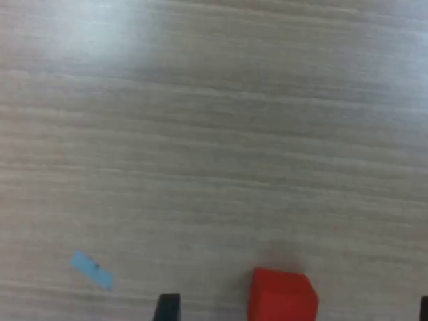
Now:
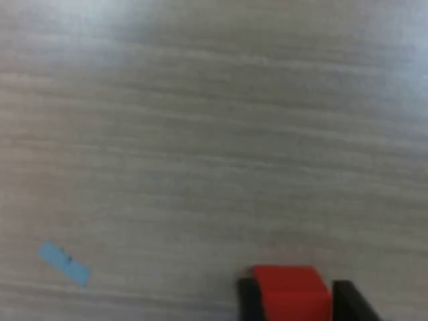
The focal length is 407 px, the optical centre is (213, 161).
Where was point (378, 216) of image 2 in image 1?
[363, 229]
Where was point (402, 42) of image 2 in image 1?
[386, 80]
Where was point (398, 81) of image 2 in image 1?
[382, 114]
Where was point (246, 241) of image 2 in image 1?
[248, 250]
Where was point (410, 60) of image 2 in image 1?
[392, 95]
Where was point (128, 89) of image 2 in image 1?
[146, 120]
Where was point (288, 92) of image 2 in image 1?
[285, 123]
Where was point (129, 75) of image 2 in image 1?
[147, 108]
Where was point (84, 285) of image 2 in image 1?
[108, 287]
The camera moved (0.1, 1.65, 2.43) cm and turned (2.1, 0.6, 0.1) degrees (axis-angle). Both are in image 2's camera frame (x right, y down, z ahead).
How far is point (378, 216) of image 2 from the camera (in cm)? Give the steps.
Same point in image 1: (363, 229)
Lens distortion: small
Without the rotation = (363, 229) rotated by (-2.1, -0.6, -0.1) degrees = (359, 244)
Disparity in y = 244 − 216 = 28 px
Pixels from centre = 244 − 161 = 83 px
Depth = (focal length × move down − pixels from centre × move ahead) ÷ disparity = (407 × 1.65 − 83 × 2.43) ÷ 28 = (671.55 − 201.69) ÷ 28 = 469.86 ÷ 28 = 16.8 cm
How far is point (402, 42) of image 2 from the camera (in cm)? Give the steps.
Same point in image 1: (386, 80)
Lens distortion: small
Without the rotation = (386, 80) rotated by (-2.1, -0.6, -0.1) degrees = (380, 95)
Disparity in y = 95 − 42 = 53 px
Pixels from centre = 95 − 161 = -66 px
Depth = (focal length × move down − pixels from centre × move ahead) ÷ disparity = (407 × 1.65 − (-66) × 2.43) ÷ 53 = (671.55 − (-160.38)) ÷ 53 = 831.93 ÷ 53 = 15.7 cm
